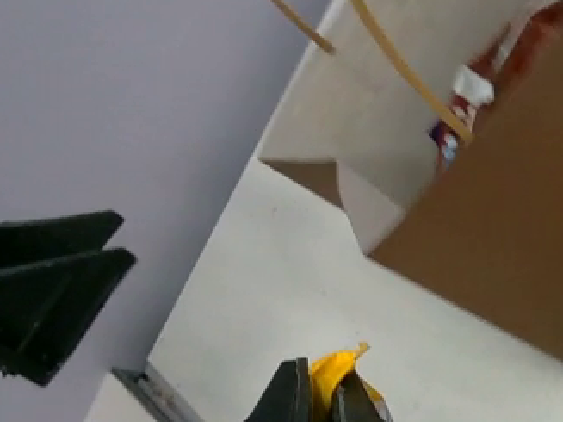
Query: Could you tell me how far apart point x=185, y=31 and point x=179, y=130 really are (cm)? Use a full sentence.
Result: Between point x=185, y=31 and point x=179, y=130, the distance is 10.7 cm.
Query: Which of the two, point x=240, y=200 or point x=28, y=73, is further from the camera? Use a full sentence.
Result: Of the two, point x=240, y=200 and point x=28, y=73, the farther is point x=240, y=200.
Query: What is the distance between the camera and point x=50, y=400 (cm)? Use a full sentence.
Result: Relative to the camera, point x=50, y=400 sits at a depth of 79.9 cm.
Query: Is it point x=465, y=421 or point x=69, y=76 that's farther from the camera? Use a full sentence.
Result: Seen from the camera, of point x=465, y=421 and point x=69, y=76 the further one is point x=69, y=76.
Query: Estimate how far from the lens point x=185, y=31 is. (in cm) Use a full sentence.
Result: The distance between the camera and point x=185, y=31 comes out to 76.4 cm.
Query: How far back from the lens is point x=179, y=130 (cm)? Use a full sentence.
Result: The depth of point x=179, y=130 is 79.5 cm.
